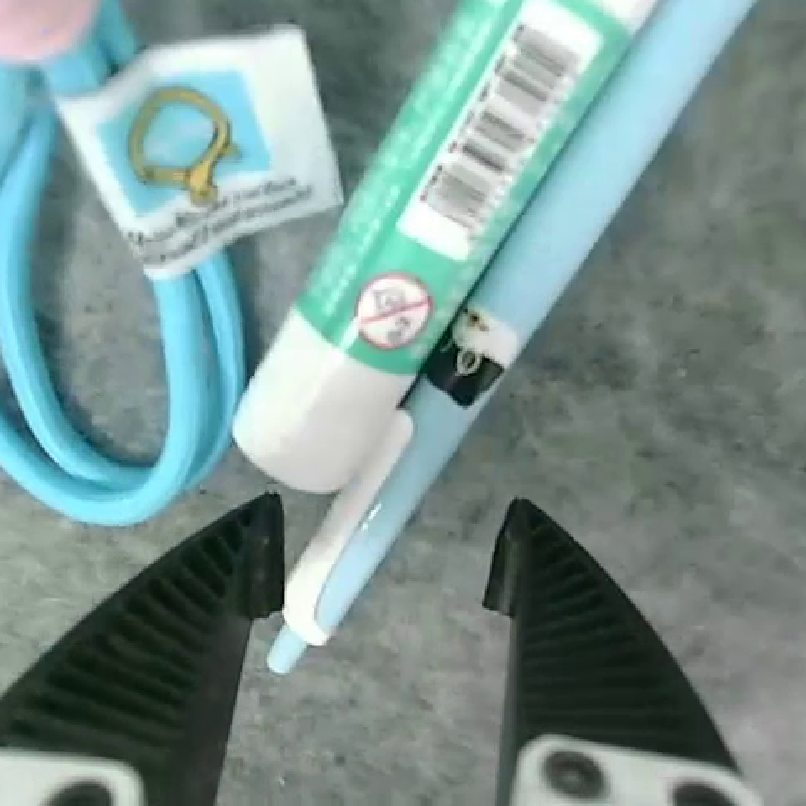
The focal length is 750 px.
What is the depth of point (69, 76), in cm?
8.9
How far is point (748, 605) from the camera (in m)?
0.14
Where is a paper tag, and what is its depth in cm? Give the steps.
Position in the image: (205, 146)
Opposite edges: (100, 190), (318, 93)
Size in the image = √((318 − 100)² + (190 − 93)²) = 239 px
Actual size ≈ 3.1 cm
Depth = focal length × actual size / size in the image = 750 × 3.1 / 239 = 9.7 cm
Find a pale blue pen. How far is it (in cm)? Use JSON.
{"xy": [687, 34], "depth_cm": 9.4}
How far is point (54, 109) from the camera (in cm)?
10.5
